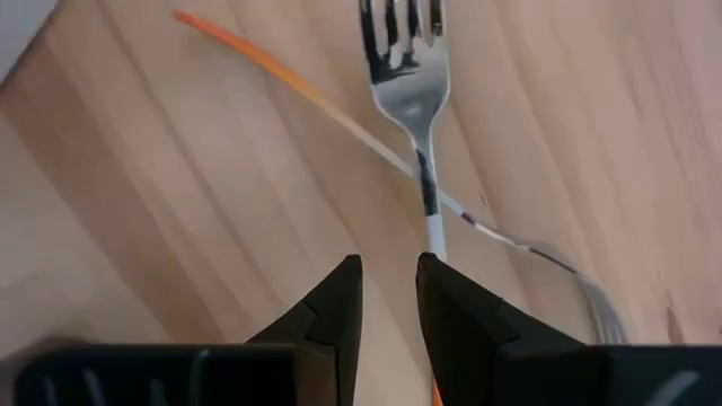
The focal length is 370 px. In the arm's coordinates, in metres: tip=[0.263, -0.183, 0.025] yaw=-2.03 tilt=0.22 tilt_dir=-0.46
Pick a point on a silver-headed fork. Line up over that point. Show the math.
Silver-headed fork: pixel (410, 69)
Where the gripper would land: (386, 241)
Error right in the picture ≈ 0.006 m
Error up in the picture ≈ 0.061 m
Picture right, in the arm's axes = (cos(yaw), sin(yaw)) = (cos(-2.03), sin(-2.03)) = (-0.443, -0.896)
Picture up, in the arm's axes = (-sin(yaw), cos(yaw)) = (0.896, -0.443)
Move = error right × picture right + error up × picture up = 0.006 × (-0.443, -0.896) + 0.061 × (0.896, -0.443) = (0.052, -0.032) m
Goal = tip + move = (0.263, -0.183) + (0.052, -0.032) = (0.315, -0.215) m
Distance to move = √(0.052² + (-0.032)²) = 0.061 m
Lined up before moving (within 0.02 m)? 0.061 ≥ 0.02, so no
